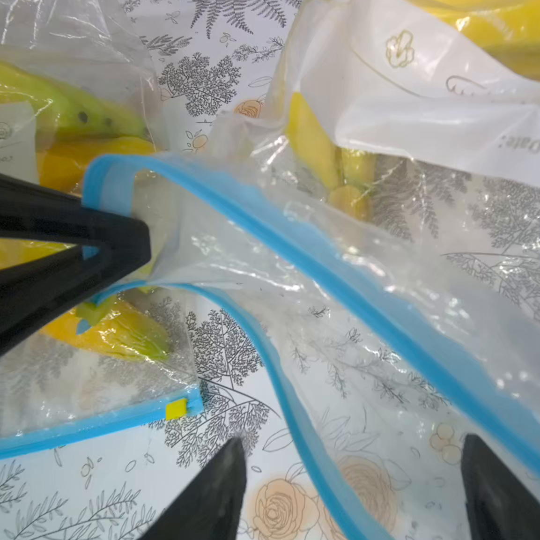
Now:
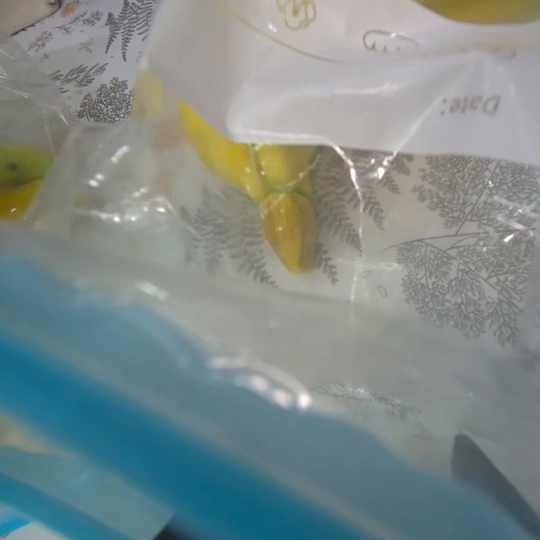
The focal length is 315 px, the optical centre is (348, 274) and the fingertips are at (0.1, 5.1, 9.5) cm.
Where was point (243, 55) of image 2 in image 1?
[354, 82]
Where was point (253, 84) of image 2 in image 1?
[359, 105]
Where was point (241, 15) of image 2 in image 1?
[357, 52]
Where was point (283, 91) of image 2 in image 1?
[381, 113]
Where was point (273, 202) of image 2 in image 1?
[343, 196]
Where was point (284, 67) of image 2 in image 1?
[384, 95]
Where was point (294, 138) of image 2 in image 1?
[382, 149]
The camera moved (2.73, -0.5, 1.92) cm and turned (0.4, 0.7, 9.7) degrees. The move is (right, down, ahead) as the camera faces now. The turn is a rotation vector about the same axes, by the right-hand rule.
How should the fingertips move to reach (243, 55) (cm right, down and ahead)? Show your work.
Same point in image 1: (354, 82)
Lens distortion: small
With the camera's turn undone = (354, 82) rotated by (-0.4, -0.7, -9.7) degrees = (318, 87)
Disparity in x = 318 - 243 = 75 px
Pixels from centre = 318 - 348 = -30 px
Depth = (focal length * move right - pixels from centre * move ahead) / disparity = (315 * 2.73 - (-30) * 1.92) / 75 = (859.95 - (-57.6)) / 75 = 917.55 / 75 = 12.2 cm
Right of the camera ≈ -4.1 cm
Down from the camera ≈ -7.9 cm
Offset = (right, down, depth) - fingertips = (-4.1, -7.9, 12.2) - (0.1, 5.1, 9.5) = (-4.2, -13.0, 2.7) cm
Between the fingers? no
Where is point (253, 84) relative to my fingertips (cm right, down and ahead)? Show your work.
Same point in image 1: (359, 105)
Lens distortion: small
With the camera's turn undone = (359, 105) rotated by (-0.4, -0.7, -9.7) degrees = (327, 109)
Disparity in x = 327 - 253 = 74 px
Pixels from centre = 327 - 348 = -21 px
Depth = (focal length * move right - pixels from centre * move ahead) / disparity = (315 * 2.73 - (-21) * 1.92) / 74 = (859.95 - (-40.32)) / 74 = 900.27 / 74 = 12.2 cm
Right of the camera ≈ -3.7 cm
Down from the camera ≈ -6.9 cm
Offset = (right, down, depth) - fingertips = (-3.7, -6.9, 12.2) - (0.1, 5.1, 9.5) = (-3.8, -12.0, 2.7) cm
Between the fingers? no
